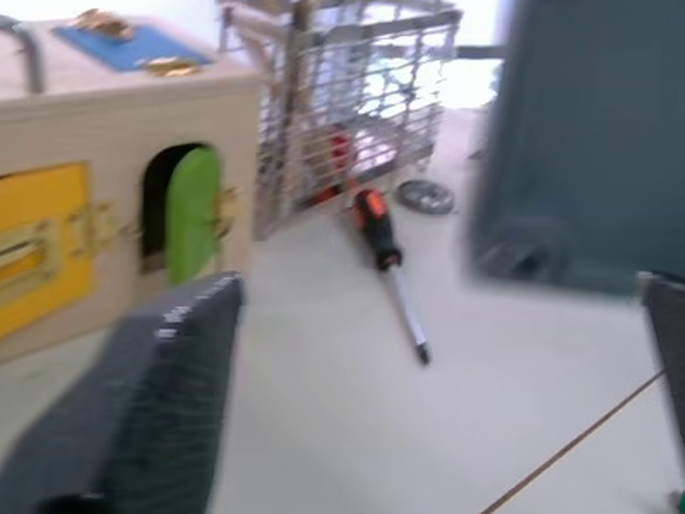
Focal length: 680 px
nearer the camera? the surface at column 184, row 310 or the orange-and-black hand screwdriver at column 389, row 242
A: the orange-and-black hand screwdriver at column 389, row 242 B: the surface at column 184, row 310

B: the surface at column 184, row 310

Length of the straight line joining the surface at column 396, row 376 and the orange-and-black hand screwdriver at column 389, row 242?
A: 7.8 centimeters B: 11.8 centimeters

B: 11.8 centimeters

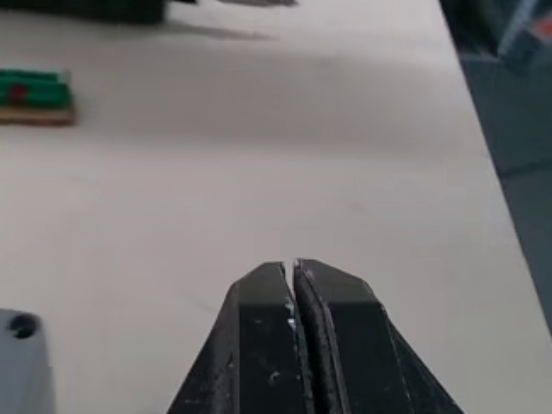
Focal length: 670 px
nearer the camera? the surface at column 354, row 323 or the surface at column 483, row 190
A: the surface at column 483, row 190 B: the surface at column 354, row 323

B: the surface at column 354, row 323

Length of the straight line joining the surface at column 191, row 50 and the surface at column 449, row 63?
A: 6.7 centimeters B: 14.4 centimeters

B: 14.4 centimeters

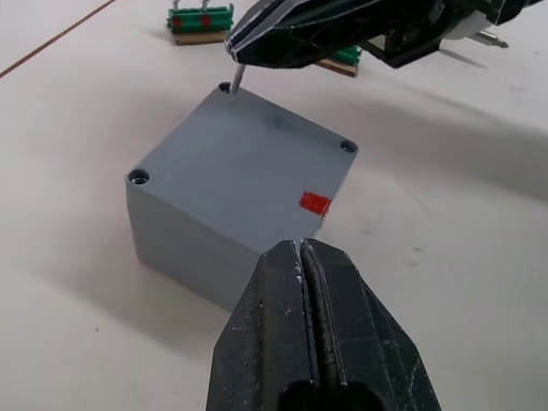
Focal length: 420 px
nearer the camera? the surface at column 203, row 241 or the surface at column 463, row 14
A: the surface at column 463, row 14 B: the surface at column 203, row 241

B: the surface at column 203, row 241

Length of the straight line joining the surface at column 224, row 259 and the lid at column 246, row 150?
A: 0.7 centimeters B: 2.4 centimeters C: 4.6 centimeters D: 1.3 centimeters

C: 4.6 centimeters

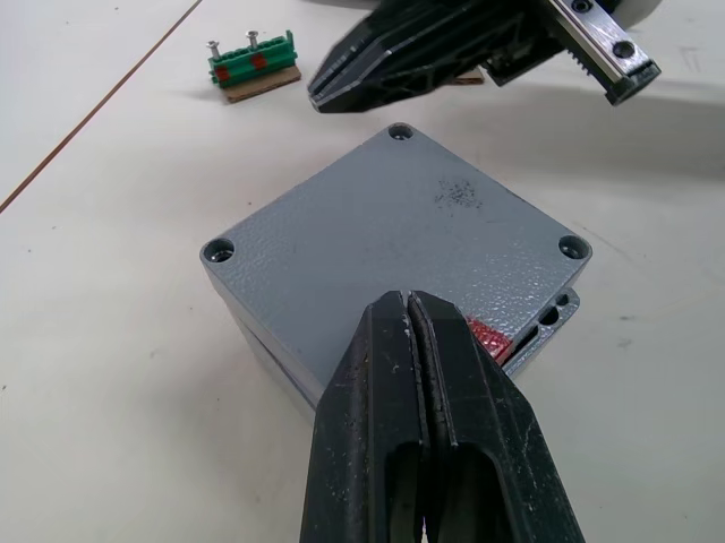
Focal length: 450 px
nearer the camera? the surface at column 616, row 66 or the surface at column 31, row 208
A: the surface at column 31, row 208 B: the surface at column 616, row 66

B: the surface at column 616, row 66

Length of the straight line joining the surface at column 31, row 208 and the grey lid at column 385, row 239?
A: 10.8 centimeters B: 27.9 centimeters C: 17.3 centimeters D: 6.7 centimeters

C: 17.3 centimeters

